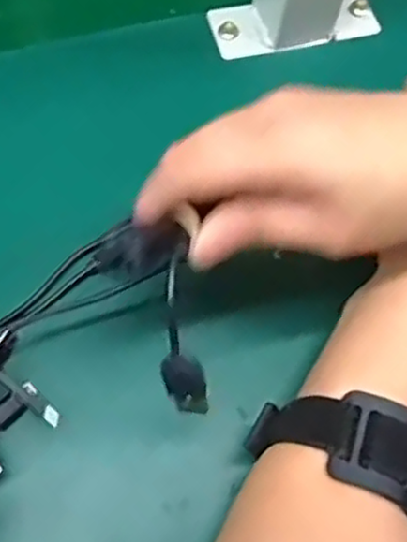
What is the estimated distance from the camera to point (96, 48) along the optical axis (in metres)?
0.407

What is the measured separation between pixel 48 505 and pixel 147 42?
261 millimetres

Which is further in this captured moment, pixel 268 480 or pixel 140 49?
pixel 140 49

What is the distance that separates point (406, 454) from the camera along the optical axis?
10.79 inches

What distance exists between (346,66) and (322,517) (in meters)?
0.271

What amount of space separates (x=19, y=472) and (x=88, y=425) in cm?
3.7

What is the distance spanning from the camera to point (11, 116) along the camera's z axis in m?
0.390

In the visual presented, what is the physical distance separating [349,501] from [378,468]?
0.052 ft

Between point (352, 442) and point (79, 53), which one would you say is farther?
point (79, 53)

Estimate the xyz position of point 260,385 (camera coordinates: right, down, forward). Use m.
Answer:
(0.026, 0.053, 0.343)

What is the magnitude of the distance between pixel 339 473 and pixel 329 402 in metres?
0.027

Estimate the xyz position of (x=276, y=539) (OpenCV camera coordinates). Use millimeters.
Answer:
(25, 97, 272)

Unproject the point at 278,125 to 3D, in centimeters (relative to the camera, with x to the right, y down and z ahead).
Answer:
(2.6, -5.3, 25.4)

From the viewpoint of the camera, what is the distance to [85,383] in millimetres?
337

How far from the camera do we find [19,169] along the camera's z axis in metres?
0.388

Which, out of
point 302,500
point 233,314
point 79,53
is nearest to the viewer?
point 302,500

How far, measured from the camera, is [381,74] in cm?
43.2

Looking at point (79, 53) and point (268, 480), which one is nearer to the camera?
point (268, 480)

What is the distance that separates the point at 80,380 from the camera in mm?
337

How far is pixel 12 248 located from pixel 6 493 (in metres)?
0.128

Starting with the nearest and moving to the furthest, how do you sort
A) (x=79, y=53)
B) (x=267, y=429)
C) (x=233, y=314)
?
1. (x=267, y=429)
2. (x=233, y=314)
3. (x=79, y=53)

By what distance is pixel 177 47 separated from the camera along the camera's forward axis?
1.371ft

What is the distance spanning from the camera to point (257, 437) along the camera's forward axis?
0.999 ft
